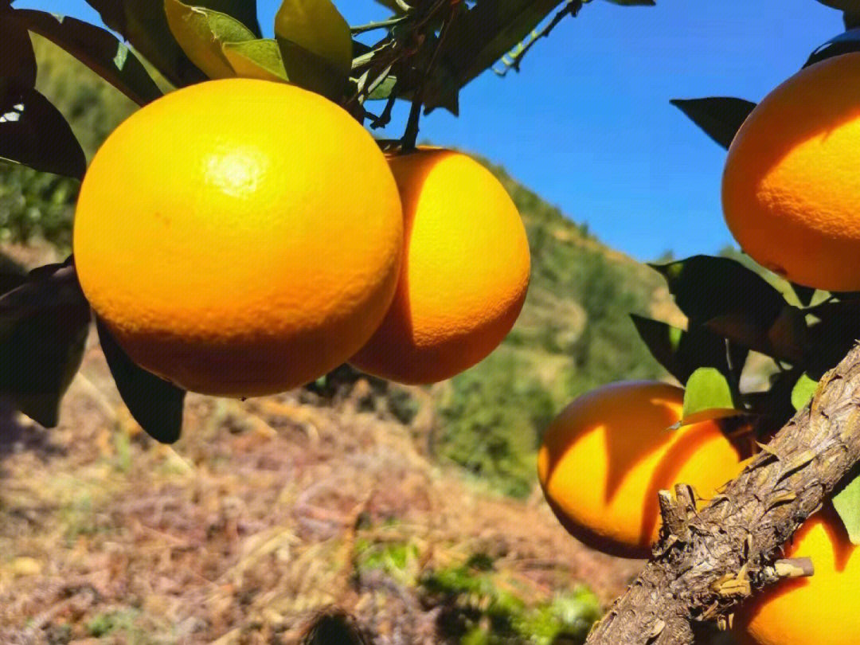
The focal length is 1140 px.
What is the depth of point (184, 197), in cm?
24.5
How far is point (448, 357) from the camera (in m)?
0.299
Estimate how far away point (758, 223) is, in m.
0.319
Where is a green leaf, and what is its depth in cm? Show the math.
Pixel: (95, 52)
Endpoints: (17, 9), (161, 94)
Apparent span = √((161 − 17)² + (94 − 9)²) = 167 px
True span ≈ 4.5 cm
Depth = focal length × true span ÷ apparent span = 1140 × 4.5 ÷ 167 = 30.7 cm
